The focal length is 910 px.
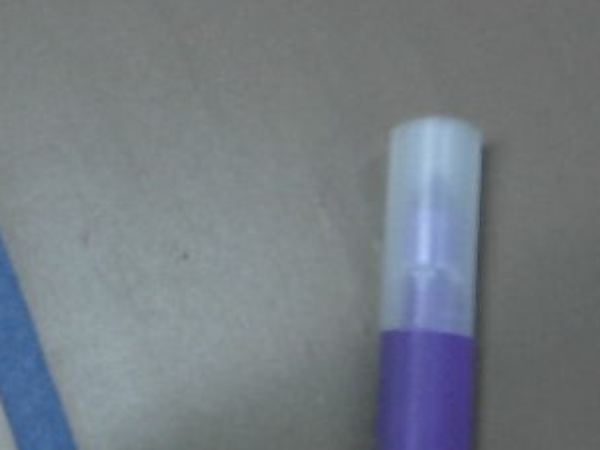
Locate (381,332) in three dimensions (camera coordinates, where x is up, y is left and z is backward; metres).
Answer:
(-0.018, -0.014, -0.155)

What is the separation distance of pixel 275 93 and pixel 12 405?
7.5 centimetres

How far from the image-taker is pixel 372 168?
16.7cm

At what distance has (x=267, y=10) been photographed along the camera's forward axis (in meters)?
0.175

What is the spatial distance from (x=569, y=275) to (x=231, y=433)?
0.065m

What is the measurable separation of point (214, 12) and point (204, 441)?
8.1cm

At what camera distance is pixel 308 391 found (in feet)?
0.525

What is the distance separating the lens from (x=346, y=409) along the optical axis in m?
0.159

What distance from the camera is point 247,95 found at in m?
0.172

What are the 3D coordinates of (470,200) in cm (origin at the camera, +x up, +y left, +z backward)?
(0.4, -2.9, -15.7)

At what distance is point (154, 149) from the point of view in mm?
172

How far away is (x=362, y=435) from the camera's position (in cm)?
15.8

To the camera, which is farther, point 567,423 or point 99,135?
point 99,135

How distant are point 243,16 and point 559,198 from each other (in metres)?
0.068

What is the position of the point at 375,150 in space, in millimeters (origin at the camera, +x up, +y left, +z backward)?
(14, -14, -167)

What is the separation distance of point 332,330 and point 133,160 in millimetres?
50

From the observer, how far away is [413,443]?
147mm

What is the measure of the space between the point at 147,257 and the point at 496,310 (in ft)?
0.209

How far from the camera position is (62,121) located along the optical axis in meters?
0.176
